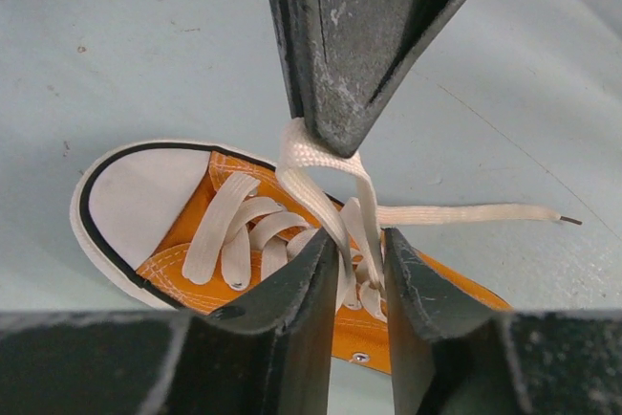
Input: If you stretched a string from the white rubber toe cap at [142, 187] straight to the shoe at [193, 219], how long would it be (inches)?
Output: 1.0
Input: Is the white rubber toe cap's width under 0.76 inches? True or false?
Output: False.
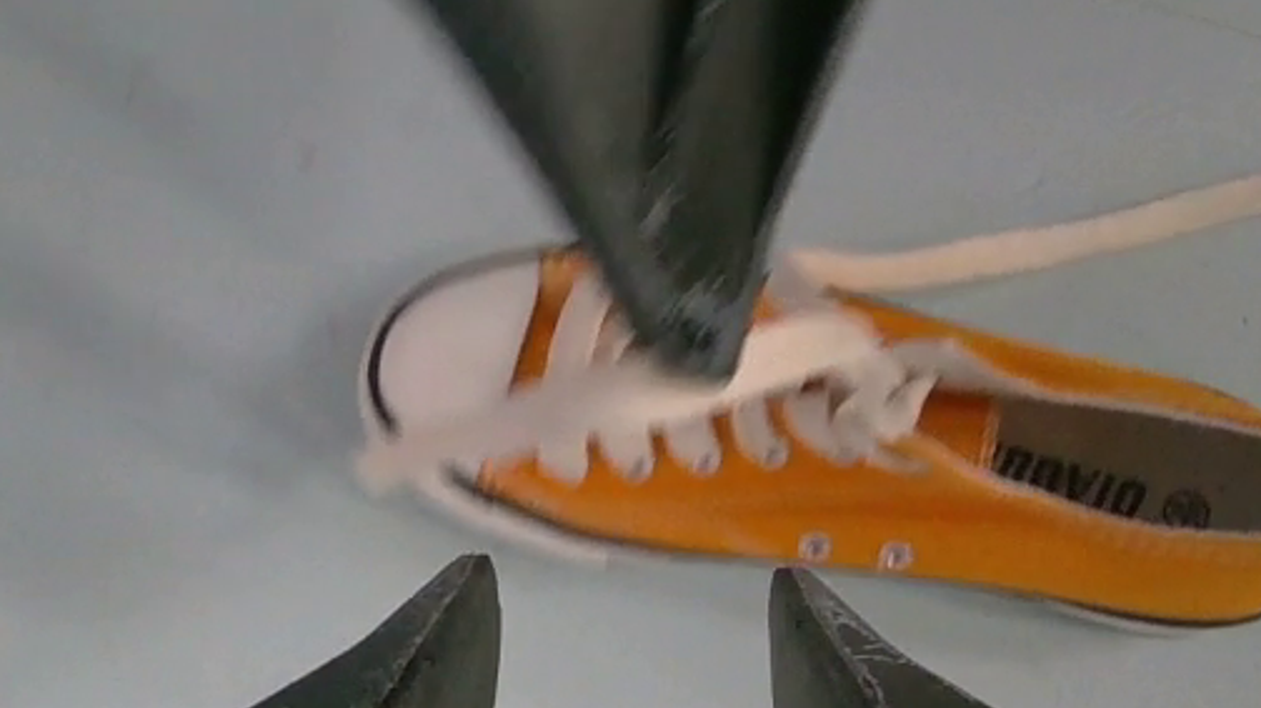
Input: If you stretched a string from the shoe at [909, 446] straight to the white rubber toe cap at [451, 333], how long would it be (inches)?
Output: 4.8
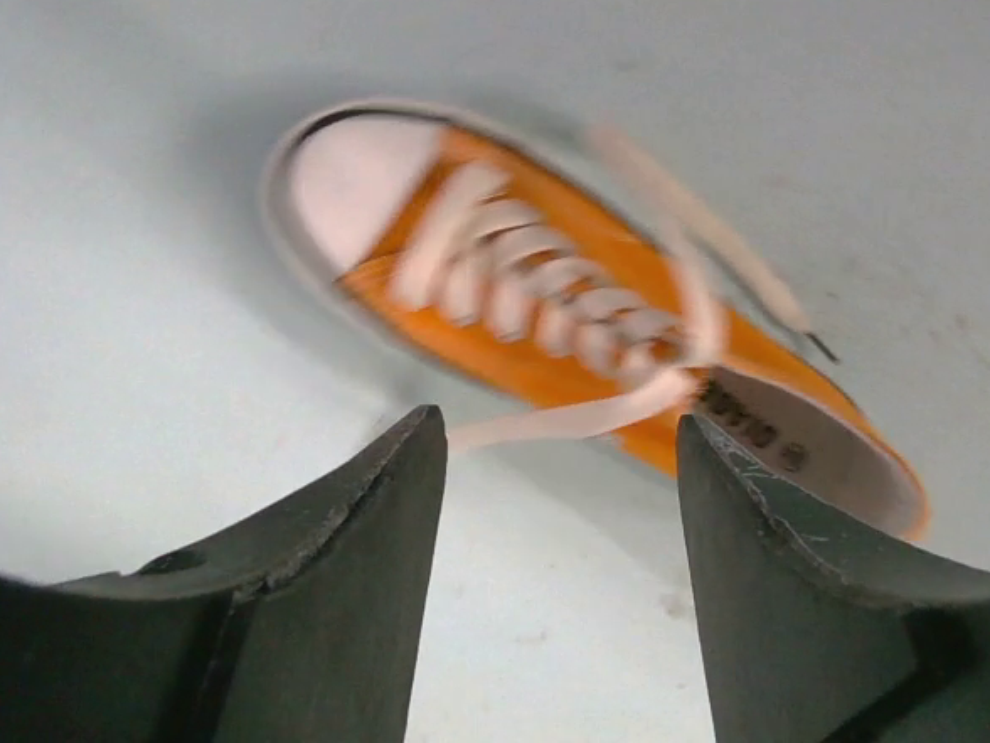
Input: If you stretched a string from the small orange canvas sneaker at [428, 224] straight to the white rubber toe cap at [359, 162], how long would it be (inches)?
Output: 1.3
